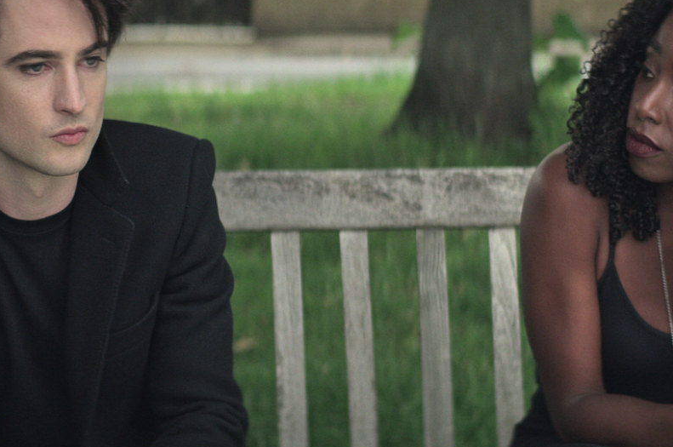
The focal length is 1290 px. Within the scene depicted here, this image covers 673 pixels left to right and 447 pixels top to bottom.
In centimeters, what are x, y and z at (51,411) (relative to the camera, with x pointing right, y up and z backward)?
(-50, -33, -227)

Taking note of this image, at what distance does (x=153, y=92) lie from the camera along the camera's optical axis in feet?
33.4

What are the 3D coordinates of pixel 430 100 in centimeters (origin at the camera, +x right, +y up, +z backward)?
(49, 64, -674)

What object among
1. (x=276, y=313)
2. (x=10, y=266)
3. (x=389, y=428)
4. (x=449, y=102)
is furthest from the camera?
(x=449, y=102)

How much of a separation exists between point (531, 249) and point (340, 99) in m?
6.68

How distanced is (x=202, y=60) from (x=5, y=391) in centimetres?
1515

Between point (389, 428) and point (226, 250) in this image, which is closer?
point (389, 428)

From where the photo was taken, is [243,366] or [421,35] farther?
[421,35]

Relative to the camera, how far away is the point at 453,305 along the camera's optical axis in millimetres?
4665

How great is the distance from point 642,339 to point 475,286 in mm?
2245

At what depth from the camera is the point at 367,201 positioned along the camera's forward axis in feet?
9.68

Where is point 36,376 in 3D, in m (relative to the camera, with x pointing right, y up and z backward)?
(-0.52, -0.27, -2.26)

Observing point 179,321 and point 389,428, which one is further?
point 389,428

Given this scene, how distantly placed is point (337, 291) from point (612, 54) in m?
2.22

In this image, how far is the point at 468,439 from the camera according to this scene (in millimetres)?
3852

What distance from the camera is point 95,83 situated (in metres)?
2.20

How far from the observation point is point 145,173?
7.73ft

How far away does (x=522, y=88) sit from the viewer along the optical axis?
6.66 meters

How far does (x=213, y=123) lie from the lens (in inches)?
292

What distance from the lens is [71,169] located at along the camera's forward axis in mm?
2172

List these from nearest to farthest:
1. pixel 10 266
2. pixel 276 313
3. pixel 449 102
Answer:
pixel 10 266 < pixel 276 313 < pixel 449 102

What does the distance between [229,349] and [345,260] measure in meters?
0.68

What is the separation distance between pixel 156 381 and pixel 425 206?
2.98 feet
